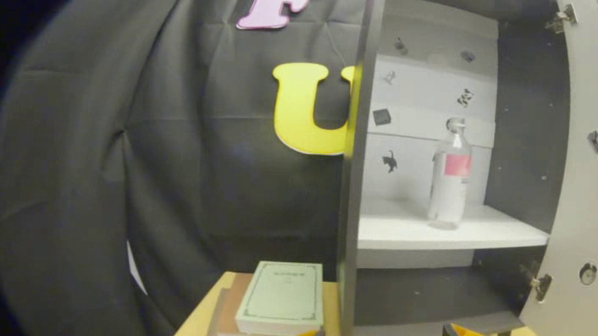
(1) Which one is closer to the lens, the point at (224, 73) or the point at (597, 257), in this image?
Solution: the point at (597, 257)
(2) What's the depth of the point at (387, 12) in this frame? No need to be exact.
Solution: 58 centimeters
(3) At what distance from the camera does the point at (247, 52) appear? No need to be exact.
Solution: 81 centimeters
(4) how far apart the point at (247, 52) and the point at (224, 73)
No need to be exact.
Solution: 10 centimeters
